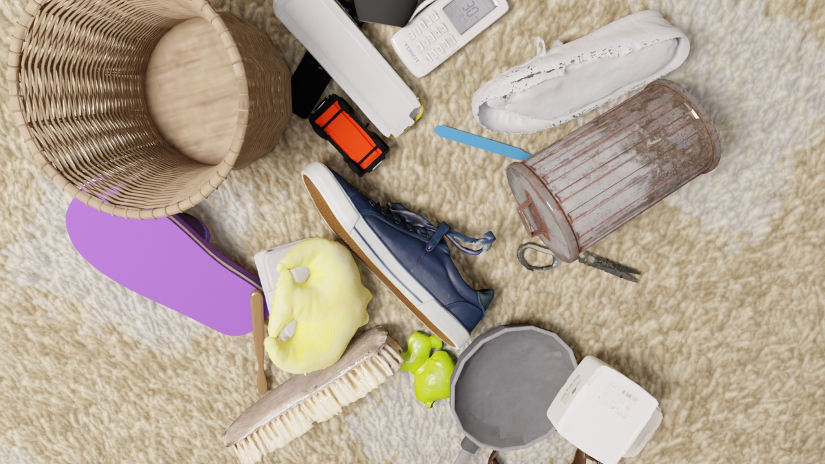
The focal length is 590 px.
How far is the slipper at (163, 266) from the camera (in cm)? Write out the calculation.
Edge pixels: (72, 201), (260, 289)
Actual size across the view ≈ 25.9 cm
Size in pixels = √((260 - 72)² + (289 - 201)²) = 208 px
Depth = focal length · actual size / size in pixels = 590 · 25.9 / 208 = 73.5 cm
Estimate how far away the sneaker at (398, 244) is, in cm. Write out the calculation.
Edge pixels: (309, 163), (474, 328)
Actual size across the view ≈ 28.7 cm
Size in pixels = √((474 - 309)² + (328 - 163)²) = 233 px
Depth = focal length · actual size / size in pixels = 590 · 28.7 / 233 = 72.7 cm
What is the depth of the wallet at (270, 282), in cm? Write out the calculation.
Edge pixels: (264, 250), (288, 339)
Actual size across the view ≈ 11.8 cm
Size in pixels = √((288 - 264)² + (339 - 250)²) = 92 px
Depth = focal length · actual size / size in pixels = 590 · 11.8 / 92 = 75.7 cm
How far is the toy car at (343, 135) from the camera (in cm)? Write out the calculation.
Edge pixels: (319, 104), (377, 165)
Actual size across the view ≈ 10.2 cm
Size in pixels = √((377 - 319)² + (165 - 104)²) = 84 px
Depth = focal length · actual size / size in pixels = 590 · 10.2 / 84 = 71.6 cm
